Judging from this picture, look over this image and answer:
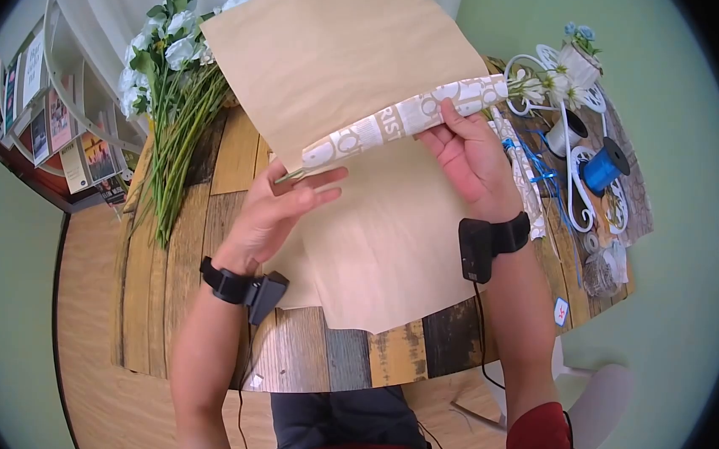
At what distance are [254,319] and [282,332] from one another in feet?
0.198

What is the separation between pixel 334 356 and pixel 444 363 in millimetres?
157

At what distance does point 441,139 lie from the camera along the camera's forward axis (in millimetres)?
286

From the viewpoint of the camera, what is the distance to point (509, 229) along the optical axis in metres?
0.237

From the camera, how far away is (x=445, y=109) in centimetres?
25.0

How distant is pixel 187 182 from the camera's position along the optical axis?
16.35 inches

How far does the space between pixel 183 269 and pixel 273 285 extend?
0.202m

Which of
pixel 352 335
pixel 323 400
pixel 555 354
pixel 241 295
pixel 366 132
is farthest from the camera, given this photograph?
pixel 555 354

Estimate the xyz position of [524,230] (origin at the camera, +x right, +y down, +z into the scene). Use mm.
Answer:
(178, 5, 240)

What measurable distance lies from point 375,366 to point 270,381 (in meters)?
0.149

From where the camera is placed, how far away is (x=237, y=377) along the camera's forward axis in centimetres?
28.5

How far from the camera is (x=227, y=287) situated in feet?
0.835

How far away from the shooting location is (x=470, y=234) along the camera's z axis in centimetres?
22.6

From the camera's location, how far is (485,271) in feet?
0.818

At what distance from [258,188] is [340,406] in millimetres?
460

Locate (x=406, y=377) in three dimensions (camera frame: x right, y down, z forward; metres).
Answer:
(0.068, 0.210, 0.310)

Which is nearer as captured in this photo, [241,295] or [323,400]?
[241,295]

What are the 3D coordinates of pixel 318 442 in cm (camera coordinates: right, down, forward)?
(-7.9, 45.5, 39.5)

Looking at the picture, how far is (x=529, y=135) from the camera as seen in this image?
50.6 cm

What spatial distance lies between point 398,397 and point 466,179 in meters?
0.430

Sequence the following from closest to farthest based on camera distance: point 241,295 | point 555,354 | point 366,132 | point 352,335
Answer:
point 366,132
point 241,295
point 352,335
point 555,354

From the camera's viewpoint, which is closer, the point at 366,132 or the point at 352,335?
the point at 366,132

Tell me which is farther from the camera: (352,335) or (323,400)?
(323,400)
